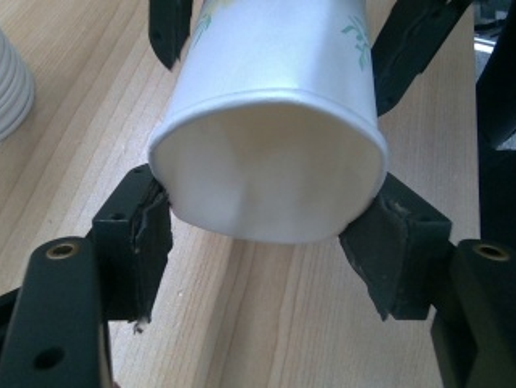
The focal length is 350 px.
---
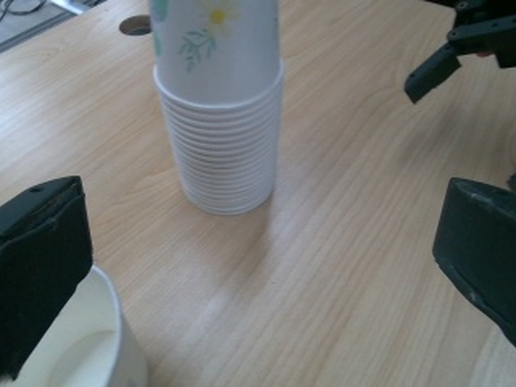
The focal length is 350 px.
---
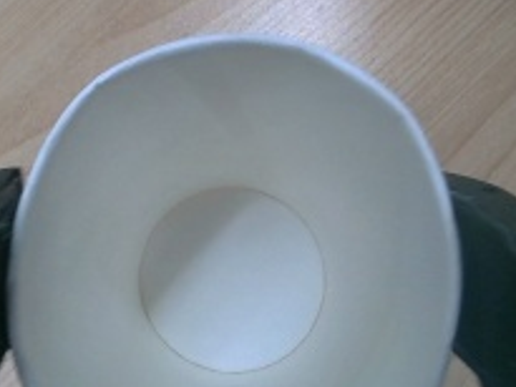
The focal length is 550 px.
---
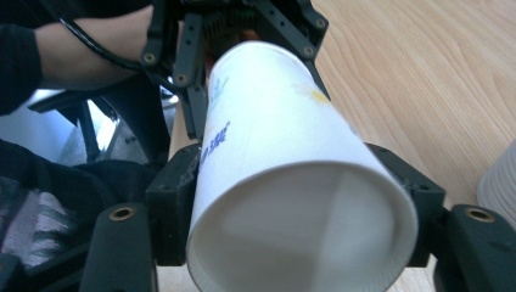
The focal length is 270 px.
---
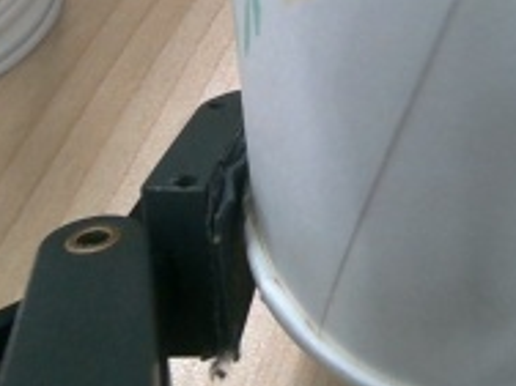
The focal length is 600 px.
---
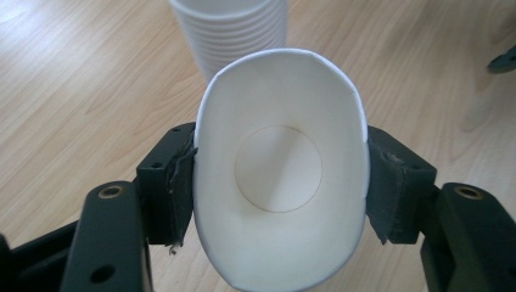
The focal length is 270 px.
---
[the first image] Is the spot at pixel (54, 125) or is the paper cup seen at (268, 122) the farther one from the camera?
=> spot at pixel (54, 125)
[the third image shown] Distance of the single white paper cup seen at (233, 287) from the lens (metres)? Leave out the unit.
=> 0.133
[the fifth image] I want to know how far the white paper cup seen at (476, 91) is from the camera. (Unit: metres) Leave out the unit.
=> 0.041
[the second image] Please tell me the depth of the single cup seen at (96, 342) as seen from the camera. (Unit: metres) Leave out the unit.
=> 0.196
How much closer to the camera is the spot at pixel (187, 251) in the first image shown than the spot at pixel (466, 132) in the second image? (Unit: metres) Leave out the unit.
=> 0.147
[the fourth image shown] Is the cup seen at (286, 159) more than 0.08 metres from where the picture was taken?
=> No
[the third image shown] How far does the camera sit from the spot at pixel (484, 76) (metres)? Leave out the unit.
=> 0.172
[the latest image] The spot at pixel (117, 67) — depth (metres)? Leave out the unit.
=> 0.259
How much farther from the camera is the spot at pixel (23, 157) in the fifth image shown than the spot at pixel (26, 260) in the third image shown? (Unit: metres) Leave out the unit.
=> 0.084
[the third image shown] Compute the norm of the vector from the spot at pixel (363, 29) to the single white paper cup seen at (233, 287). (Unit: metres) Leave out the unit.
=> 0.093
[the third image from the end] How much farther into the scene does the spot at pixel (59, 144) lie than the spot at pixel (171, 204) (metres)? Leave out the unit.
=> 1.256
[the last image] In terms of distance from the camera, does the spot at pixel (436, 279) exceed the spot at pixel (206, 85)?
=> No
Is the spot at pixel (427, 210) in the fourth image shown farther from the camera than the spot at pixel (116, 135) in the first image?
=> No
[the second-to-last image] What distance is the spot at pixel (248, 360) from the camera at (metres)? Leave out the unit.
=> 0.138
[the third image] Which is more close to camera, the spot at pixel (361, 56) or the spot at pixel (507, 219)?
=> spot at pixel (507, 219)
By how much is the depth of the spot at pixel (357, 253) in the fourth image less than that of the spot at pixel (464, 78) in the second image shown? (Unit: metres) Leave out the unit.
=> 0.285
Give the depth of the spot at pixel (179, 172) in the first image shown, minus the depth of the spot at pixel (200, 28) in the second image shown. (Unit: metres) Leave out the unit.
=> -0.063
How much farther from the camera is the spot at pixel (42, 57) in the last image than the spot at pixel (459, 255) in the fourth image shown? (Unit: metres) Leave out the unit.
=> 0.215
